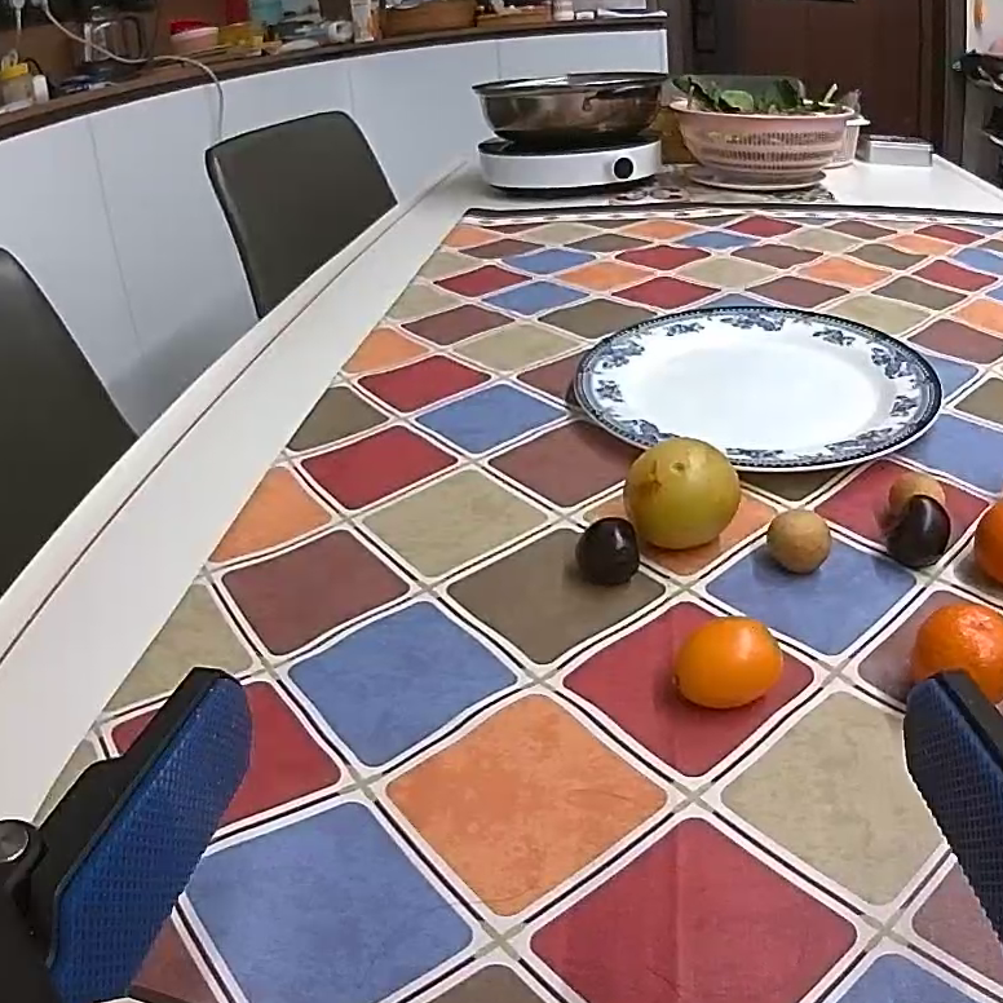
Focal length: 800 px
Input: If I flick the empty blue-rimmed white plate near (x=759, y=388) sideways toward whichever left-or-right border of the image is farthest, does it go left or right?
Output: left
Input: Which half of the photo should I crop off to remove the yellow pear, right or left?
Output: right
Input: Suppose the image were accidentally flipped top-to-bottom. On which side of centre would the yellow pear then be, right or left?
Output: right
